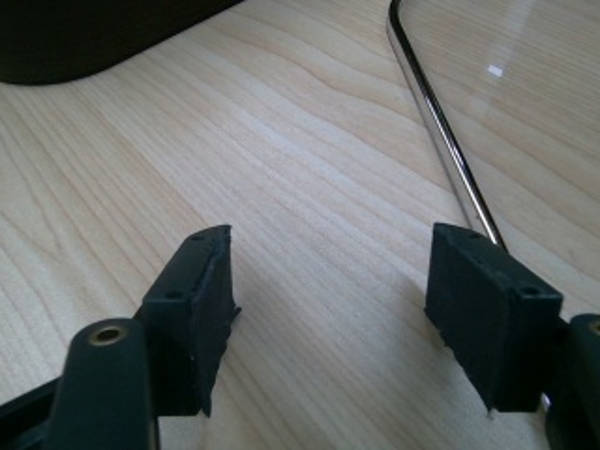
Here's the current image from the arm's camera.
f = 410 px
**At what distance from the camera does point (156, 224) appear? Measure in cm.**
around 12.1 cm

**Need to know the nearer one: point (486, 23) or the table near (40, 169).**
the table near (40, 169)

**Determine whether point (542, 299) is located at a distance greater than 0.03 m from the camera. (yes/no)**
yes

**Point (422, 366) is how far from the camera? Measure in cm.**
around 9.9 cm

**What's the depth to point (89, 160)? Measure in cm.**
around 13.4 cm

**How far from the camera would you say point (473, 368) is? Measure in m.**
around 0.074 m

